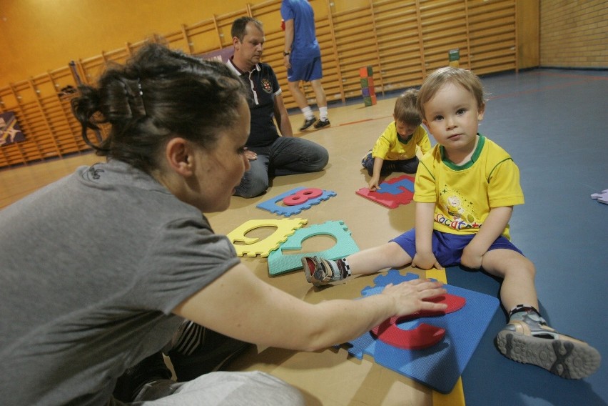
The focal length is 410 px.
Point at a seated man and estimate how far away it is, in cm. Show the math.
Position in the image: (262, 116)
Opposite edges: (241, 17), (282, 174)
Span in the image = √((282 - 241)² + (174 - 17)²) = 162 px
Physical span ≈ 81.3 cm
Distance = focal length × physical span / span in the image = 410 × 81.3 / 162 = 205.8 cm
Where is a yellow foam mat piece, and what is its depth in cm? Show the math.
Position in the image: (266, 241)
Opposite edges: (232, 244), (307, 221)
Span in the image = √((307 - 232)² + (244 - 221)²) = 78 px
Physical span ≈ 26.2 cm
Distance = focal length × physical span / span in the image = 410 × 26.2 / 78 = 137.7 cm
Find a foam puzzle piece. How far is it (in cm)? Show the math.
Position in the image: (440, 354)
Opposite edges: (353, 355), (492, 318)
Span in the image = √((492 - 353)² + (355 - 318)²) = 144 px
Physical span ≈ 27.9 cm
Distance = focal length × physical span / span in the image = 410 × 27.9 / 144 = 79.4 cm
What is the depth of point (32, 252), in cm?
52.8
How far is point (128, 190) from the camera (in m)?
0.558
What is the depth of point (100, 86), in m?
0.612
